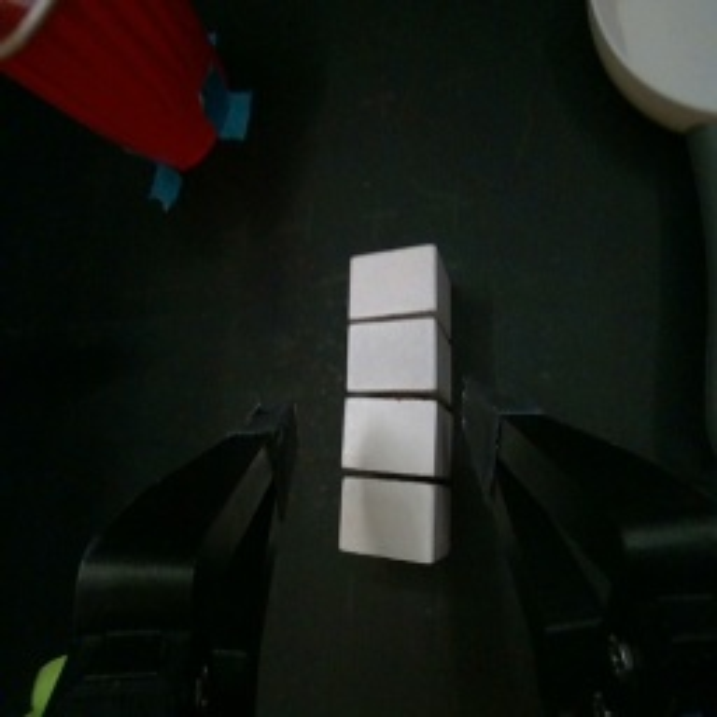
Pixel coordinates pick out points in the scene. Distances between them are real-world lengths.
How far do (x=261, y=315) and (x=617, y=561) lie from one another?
194mm

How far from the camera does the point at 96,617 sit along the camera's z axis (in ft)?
0.23

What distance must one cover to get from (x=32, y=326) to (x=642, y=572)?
1.244ft

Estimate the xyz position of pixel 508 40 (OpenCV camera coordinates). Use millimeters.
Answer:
(70, -112, 206)

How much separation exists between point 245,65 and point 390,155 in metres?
0.12

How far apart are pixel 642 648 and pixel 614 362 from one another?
0.376 ft

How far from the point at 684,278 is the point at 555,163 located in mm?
60

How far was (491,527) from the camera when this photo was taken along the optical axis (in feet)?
0.57

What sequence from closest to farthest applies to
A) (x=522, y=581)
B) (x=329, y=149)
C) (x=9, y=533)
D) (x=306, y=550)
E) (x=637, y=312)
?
(x=522, y=581) < (x=637, y=312) < (x=306, y=550) < (x=329, y=149) < (x=9, y=533)

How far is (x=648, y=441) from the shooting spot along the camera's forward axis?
15.6 centimetres

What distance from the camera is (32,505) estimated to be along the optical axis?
0.28 m

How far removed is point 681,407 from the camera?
154 millimetres

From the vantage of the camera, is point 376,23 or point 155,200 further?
point 155,200

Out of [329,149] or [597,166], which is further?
[329,149]

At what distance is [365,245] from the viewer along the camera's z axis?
218 mm

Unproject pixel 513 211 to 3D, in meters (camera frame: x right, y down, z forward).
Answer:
(0.067, -0.047, 0.191)

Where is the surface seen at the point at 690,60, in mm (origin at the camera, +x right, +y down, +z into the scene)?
(129, -87, 171)

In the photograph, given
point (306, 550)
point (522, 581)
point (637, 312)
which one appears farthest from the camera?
point (306, 550)

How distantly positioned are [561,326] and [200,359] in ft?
0.61

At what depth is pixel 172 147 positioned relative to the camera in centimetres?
25.7

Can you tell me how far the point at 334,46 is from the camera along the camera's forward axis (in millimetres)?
249

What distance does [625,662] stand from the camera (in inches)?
2.85
